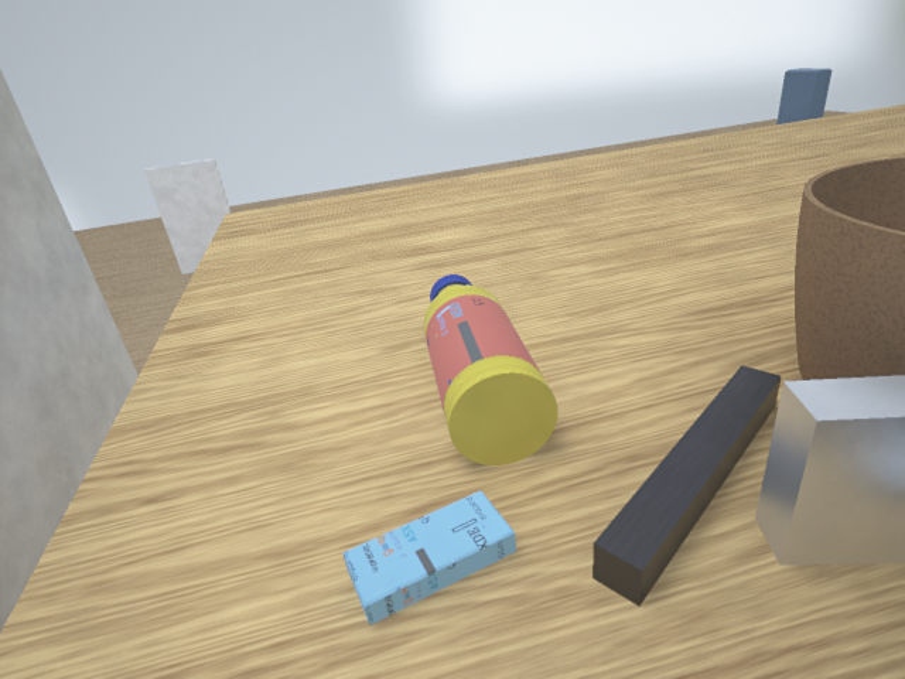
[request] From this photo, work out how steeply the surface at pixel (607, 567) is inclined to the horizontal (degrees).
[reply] 90
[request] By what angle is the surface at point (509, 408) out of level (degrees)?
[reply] 90
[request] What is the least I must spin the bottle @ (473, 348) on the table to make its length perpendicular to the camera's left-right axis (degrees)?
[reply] 6
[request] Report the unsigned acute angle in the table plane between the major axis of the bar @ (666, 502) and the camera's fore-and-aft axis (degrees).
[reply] 47
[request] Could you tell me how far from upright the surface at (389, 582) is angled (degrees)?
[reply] 89
